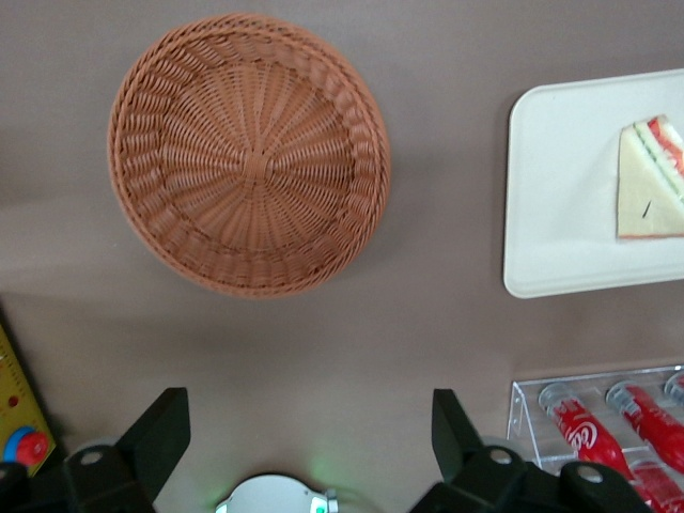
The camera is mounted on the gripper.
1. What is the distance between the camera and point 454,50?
About 44.6 centimeters.
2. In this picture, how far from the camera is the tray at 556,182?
About 50.7 centimeters.
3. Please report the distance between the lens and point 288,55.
About 40.8 centimeters.
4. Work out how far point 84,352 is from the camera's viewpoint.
About 57.4 centimeters.
